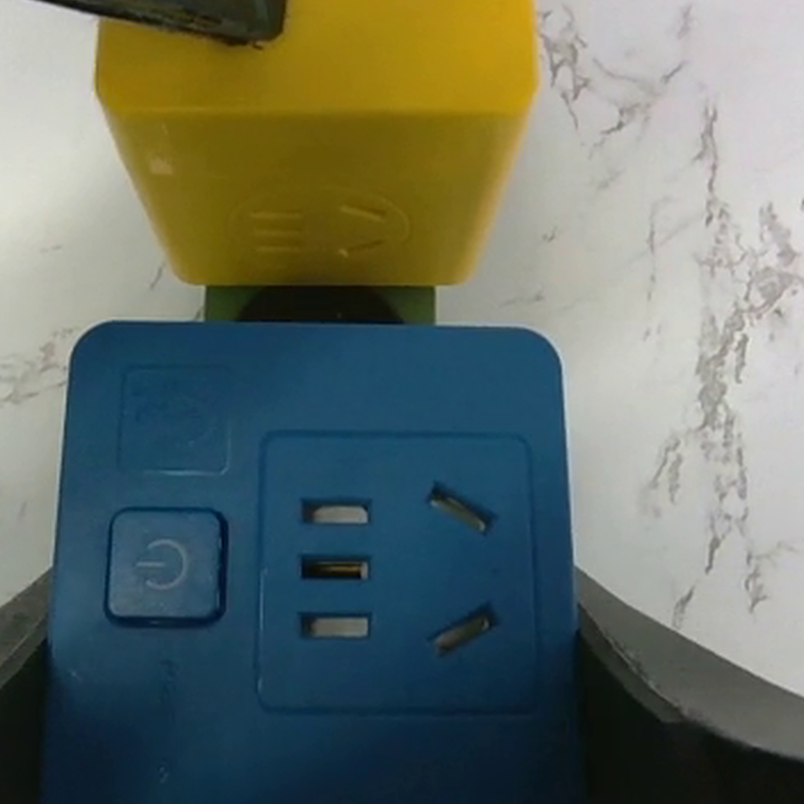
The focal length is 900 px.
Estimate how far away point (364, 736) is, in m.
0.095
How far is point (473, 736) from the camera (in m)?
0.096
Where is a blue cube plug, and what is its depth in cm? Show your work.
Pixel: (314, 624)
Endpoints: (53, 584), (574, 589)
Size in pixels = sqrt((574 - 53)**2 + (589 - 584)**2) = 521 px
Physical size ~ 5.8 cm
Distance from the camera = focal length * physical size / size in pixels = 900 * 5.8 / 521 = 10.0 cm
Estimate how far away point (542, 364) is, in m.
0.106
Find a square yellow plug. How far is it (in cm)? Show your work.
Pixel: (339, 154)
Endpoints: (97, 83), (535, 83)
Size in pixels = 535 - 97 = 438 px
Physical size ~ 5.7 cm
Distance from the camera = focal length * physical size / size in pixels = 900 * 5.7 / 438 = 11.7 cm
